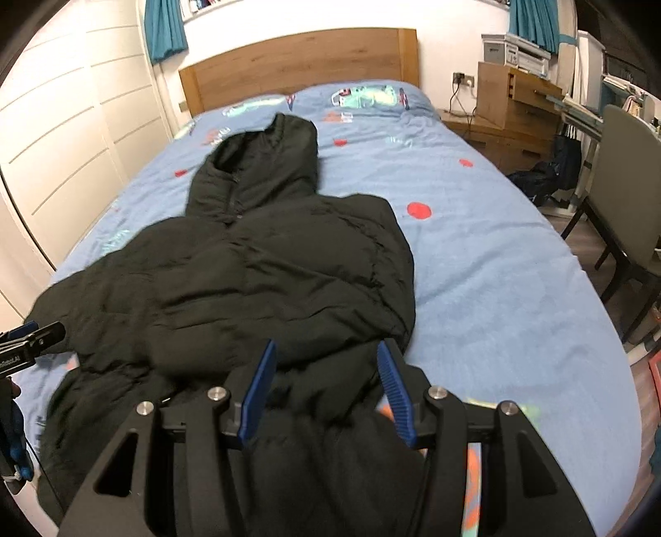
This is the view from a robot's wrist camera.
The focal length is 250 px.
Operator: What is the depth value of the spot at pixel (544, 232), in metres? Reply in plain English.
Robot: From where the picture was taken, the spot at pixel (544, 232) is about 0.341 m away.
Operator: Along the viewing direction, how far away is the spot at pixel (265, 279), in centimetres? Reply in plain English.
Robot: The spot at pixel (265, 279) has a depth from the camera of 22.6 cm.
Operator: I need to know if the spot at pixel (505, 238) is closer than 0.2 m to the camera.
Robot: no
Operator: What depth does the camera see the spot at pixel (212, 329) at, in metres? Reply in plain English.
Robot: Along the camera's viewing axis, the spot at pixel (212, 329) is 0.198 m out.
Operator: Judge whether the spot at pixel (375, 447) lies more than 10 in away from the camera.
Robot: no
